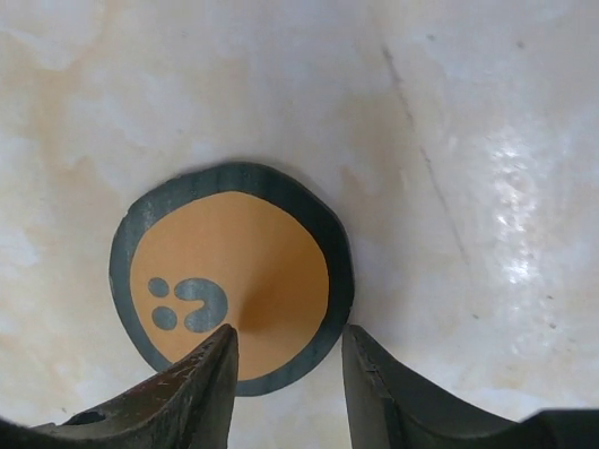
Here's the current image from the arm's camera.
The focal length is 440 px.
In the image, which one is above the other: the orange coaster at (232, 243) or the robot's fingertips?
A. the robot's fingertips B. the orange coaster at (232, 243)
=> B
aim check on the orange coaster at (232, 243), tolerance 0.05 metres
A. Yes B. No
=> A
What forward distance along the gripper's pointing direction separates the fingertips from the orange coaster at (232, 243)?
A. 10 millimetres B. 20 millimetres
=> B
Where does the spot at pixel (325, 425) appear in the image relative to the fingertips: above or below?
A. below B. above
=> A
